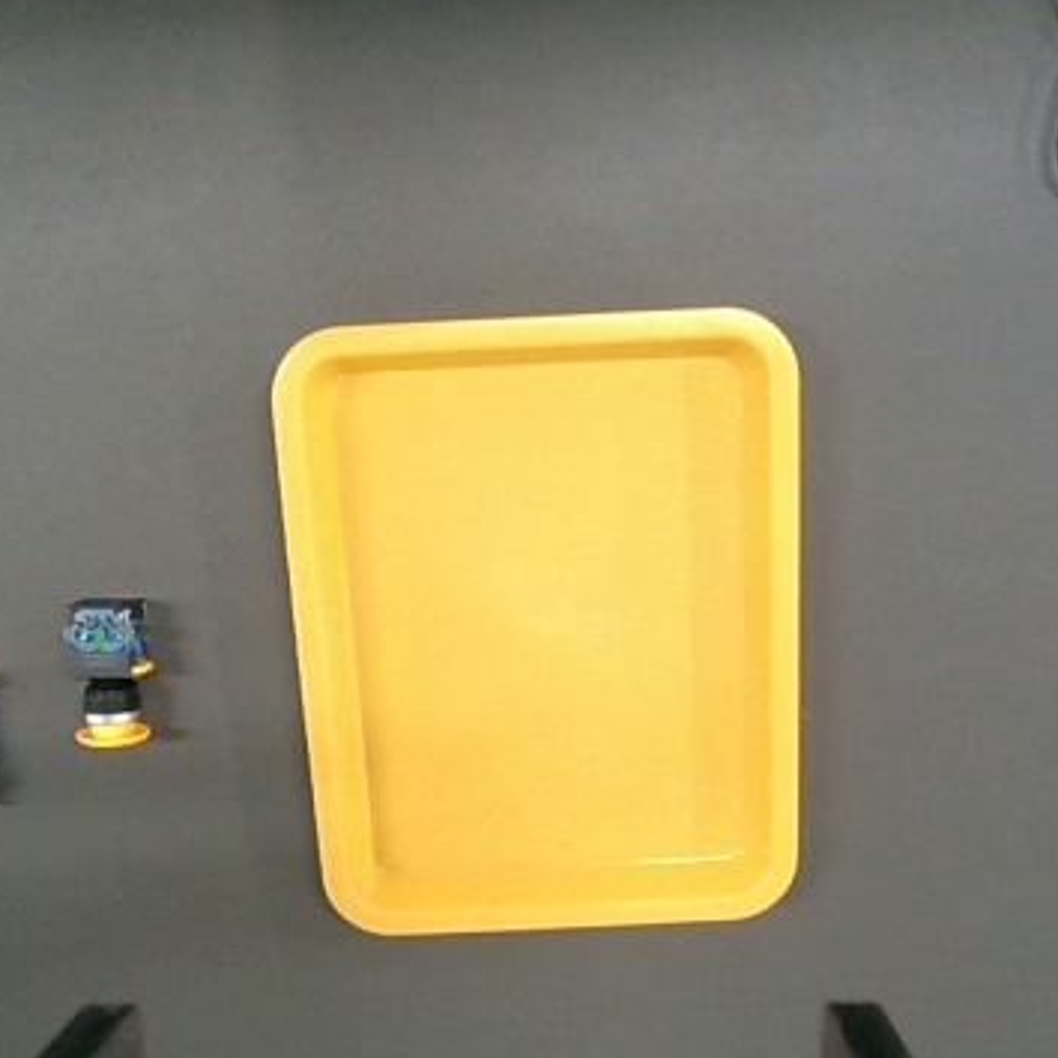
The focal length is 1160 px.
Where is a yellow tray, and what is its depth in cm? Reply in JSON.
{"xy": [545, 512], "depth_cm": 62.2}
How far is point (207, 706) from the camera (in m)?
0.653
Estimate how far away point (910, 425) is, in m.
0.611
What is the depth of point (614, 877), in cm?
67.0
